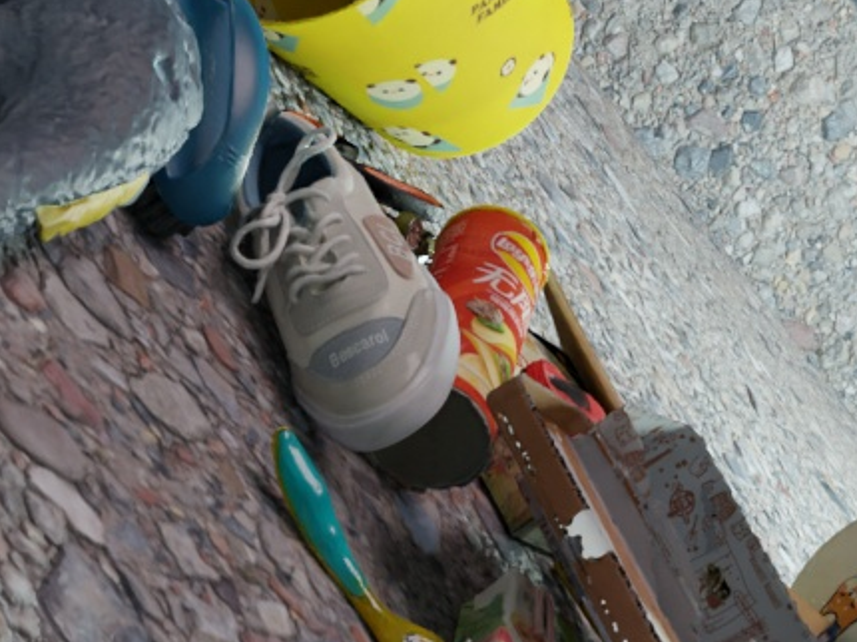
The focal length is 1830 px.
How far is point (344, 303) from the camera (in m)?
0.889
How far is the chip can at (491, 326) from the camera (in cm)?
101.9
